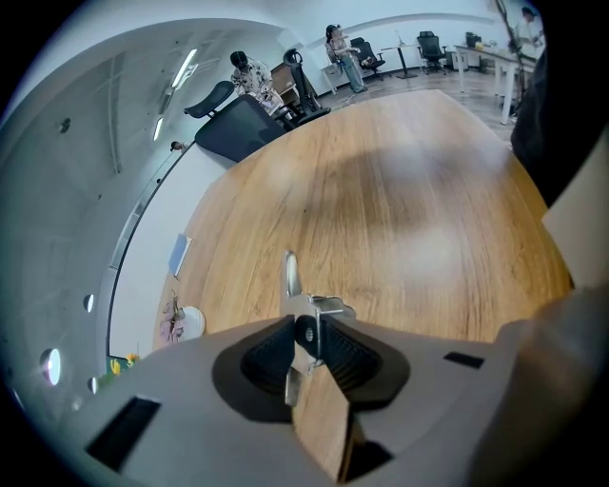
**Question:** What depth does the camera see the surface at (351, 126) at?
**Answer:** Around 23.7 cm.

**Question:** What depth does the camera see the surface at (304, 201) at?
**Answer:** Around 21.0 cm.

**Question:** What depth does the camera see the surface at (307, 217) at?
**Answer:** Around 19.2 cm.

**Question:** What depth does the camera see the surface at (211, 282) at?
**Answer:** Around 25.0 cm.

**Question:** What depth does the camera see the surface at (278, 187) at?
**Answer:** Around 26.4 cm.

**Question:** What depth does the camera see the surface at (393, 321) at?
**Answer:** Around 9.7 cm.

